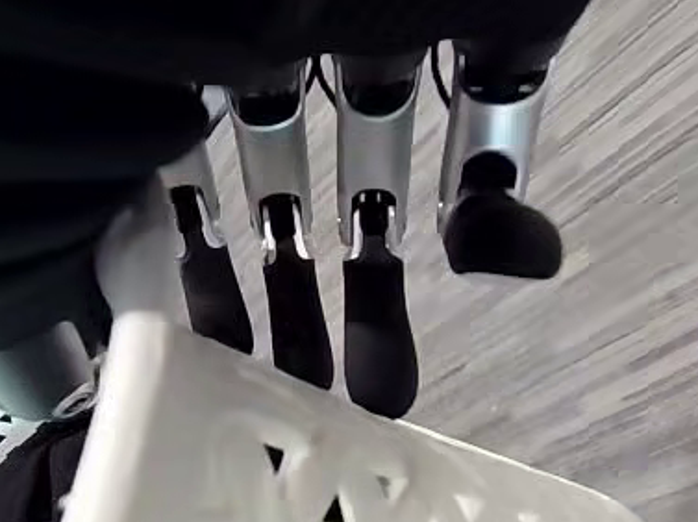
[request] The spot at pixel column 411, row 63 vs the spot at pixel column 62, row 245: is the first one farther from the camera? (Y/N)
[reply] Y
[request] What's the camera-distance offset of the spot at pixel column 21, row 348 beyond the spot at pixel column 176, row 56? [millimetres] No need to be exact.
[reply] 23 mm
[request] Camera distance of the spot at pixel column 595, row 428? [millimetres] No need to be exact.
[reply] 646 mm
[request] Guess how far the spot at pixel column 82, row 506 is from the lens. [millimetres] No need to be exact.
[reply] 60 mm
